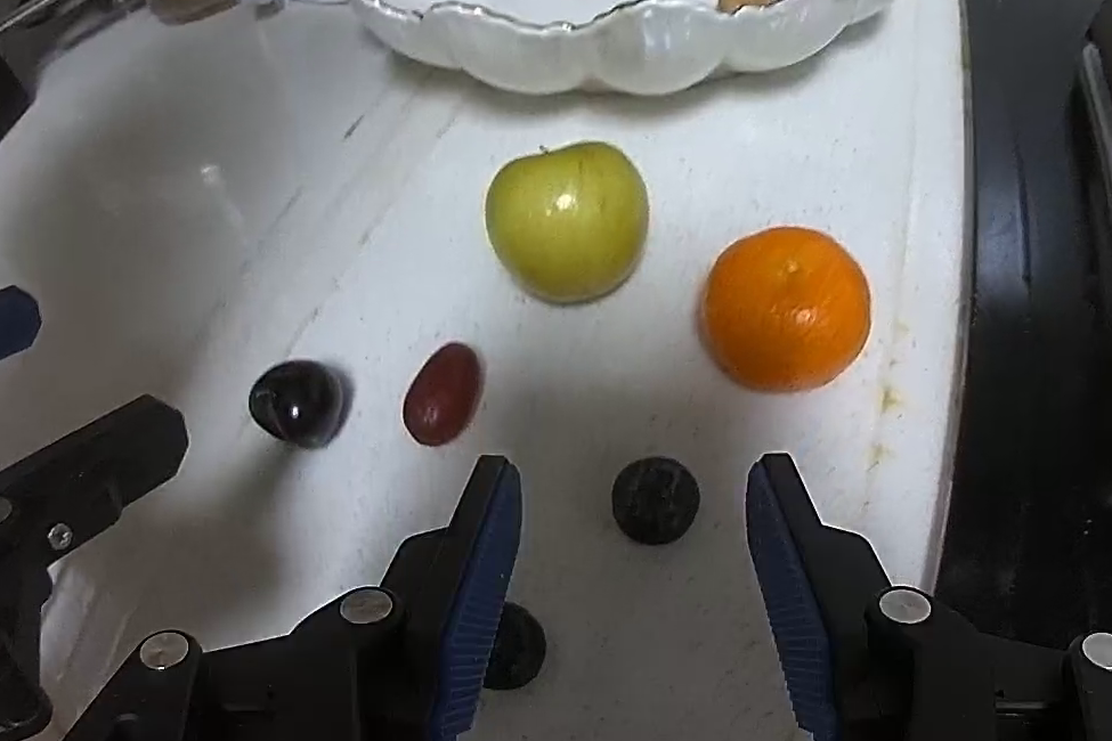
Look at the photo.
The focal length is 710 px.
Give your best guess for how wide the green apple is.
4.6 centimetres

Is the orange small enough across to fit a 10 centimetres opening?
Yes

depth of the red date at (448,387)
19.0 centimetres

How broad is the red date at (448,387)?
2.0 centimetres

